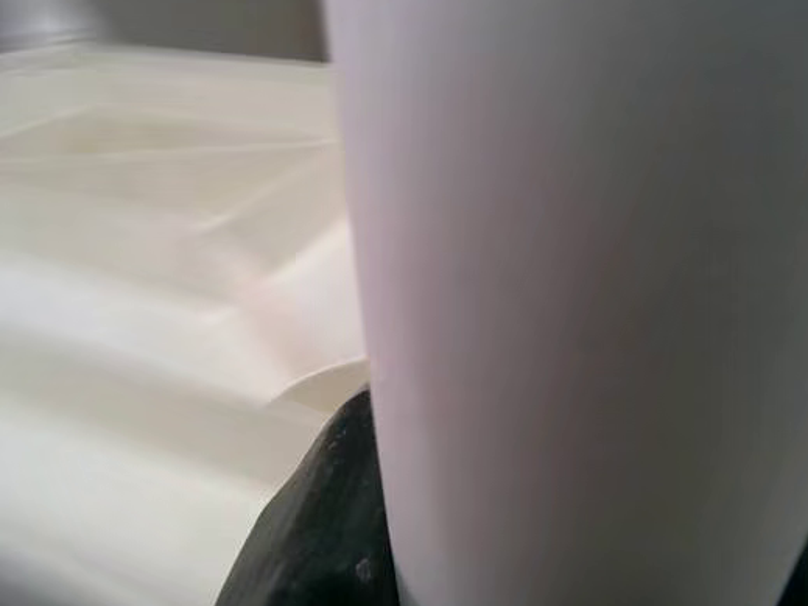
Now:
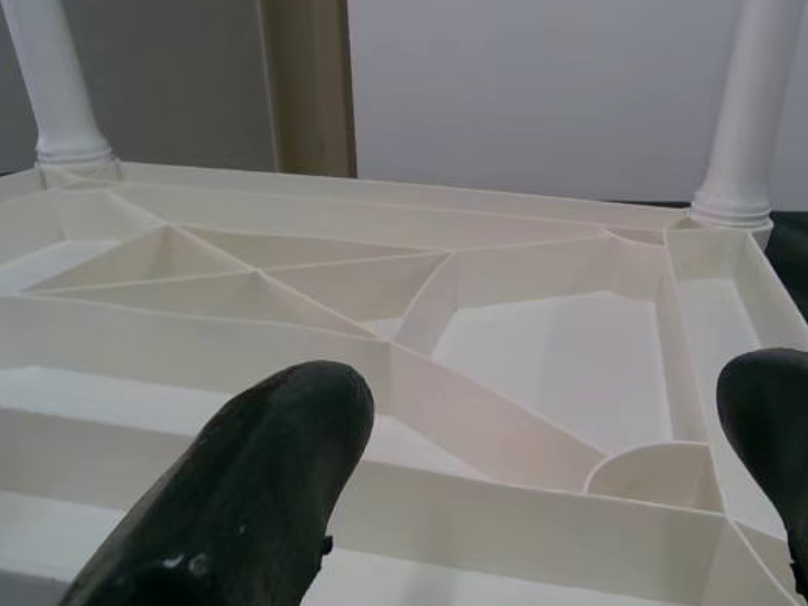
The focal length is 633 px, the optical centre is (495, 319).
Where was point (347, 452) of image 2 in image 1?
on the gripper
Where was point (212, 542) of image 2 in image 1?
on the gripper
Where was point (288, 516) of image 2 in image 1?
on the gripper
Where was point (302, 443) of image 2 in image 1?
on the gripper
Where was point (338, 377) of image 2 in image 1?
on the gripper
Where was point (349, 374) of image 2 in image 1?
on the gripper
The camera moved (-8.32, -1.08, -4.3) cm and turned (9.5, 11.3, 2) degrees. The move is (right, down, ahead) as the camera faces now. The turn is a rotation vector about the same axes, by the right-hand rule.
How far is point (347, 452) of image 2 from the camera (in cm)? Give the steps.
Match in image 1: it moves with the camera, so can't triangulate
Depth by eye ≈ 9.3 cm
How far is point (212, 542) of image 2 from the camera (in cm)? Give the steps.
Match in image 1: it moves with the camera, so can't triangulate
Depth by eye ≈ 6.0 cm
